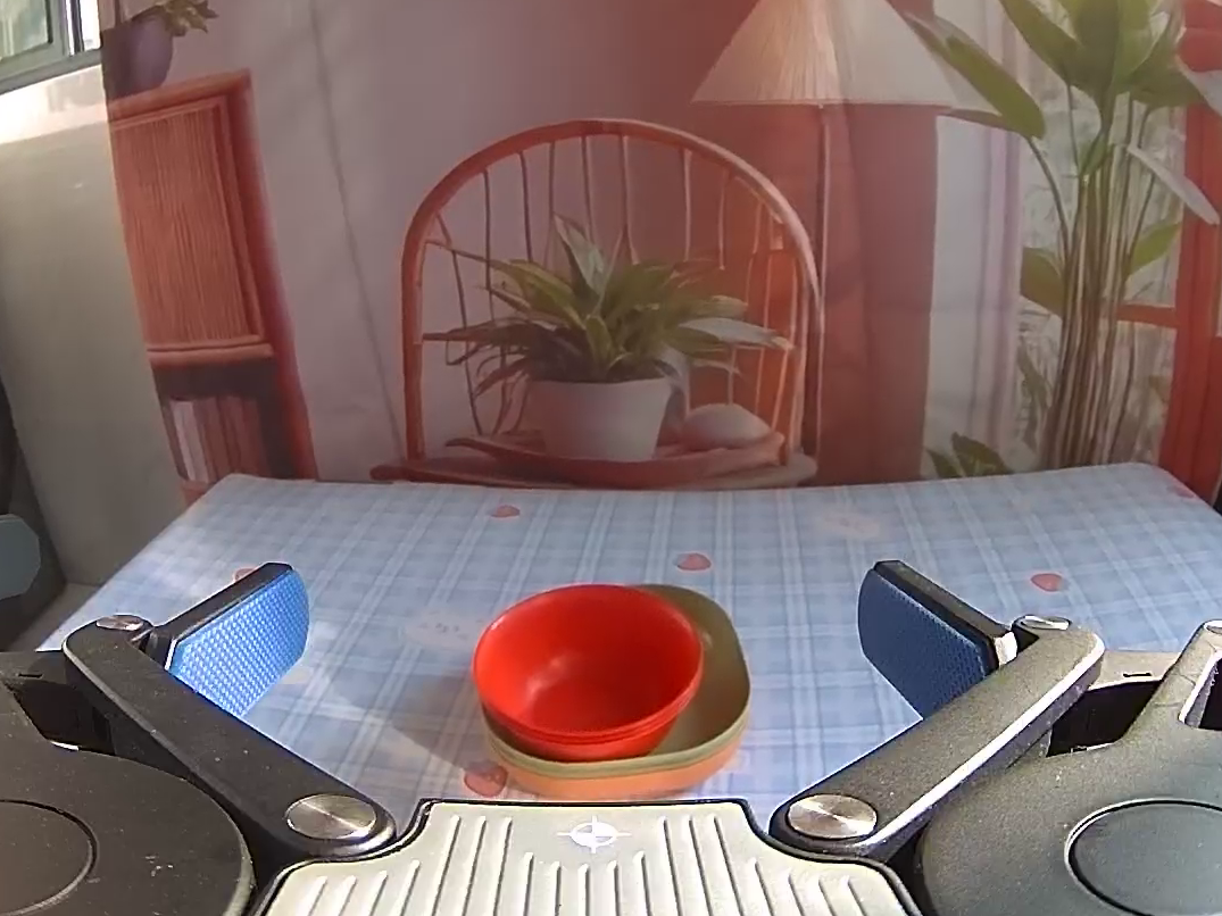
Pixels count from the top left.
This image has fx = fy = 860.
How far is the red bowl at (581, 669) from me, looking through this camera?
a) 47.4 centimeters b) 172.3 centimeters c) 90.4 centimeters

a)

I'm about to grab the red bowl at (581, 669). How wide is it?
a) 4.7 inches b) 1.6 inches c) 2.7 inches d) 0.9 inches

a)

